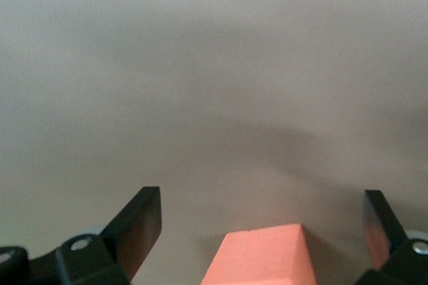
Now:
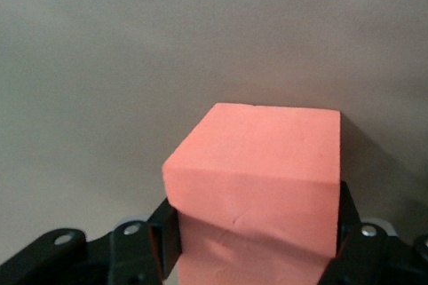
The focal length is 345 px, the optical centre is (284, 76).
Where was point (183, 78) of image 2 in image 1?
[198, 216]
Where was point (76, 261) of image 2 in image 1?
on the gripper
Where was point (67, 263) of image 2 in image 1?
on the gripper
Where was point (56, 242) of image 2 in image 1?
on the gripper
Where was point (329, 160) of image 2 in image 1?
[284, 267]
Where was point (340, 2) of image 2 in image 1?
[284, 164]
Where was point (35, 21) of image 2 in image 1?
[103, 191]
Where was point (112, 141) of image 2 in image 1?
[155, 262]
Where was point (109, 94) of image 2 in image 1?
hidden
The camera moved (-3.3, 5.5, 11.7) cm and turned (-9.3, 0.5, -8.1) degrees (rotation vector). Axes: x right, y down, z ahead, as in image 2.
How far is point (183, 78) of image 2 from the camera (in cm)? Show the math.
Same point in image 1: (198, 216)
Lens distortion: small
With the camera's turn undone = (198, 216) rotated by (9.3, -0.5, 8.1) degrees = (185, 142)
Shift in y = 142 - 78 = 64 px
Pixels from centre = 142 - 76 = 66 px
Depth = (focal length * move down - pixels from centre * move ahead) / shift = (345 * 5.5 - 66 * 11.7) / 64 = (1897.5 - 772.2) / 64 = 1125.3 / 64 = 17.6 cm
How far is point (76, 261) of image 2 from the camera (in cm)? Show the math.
Same point in image 1: it moves with the camera, so can't triangulate
Estimated depth: about 10.4 cm
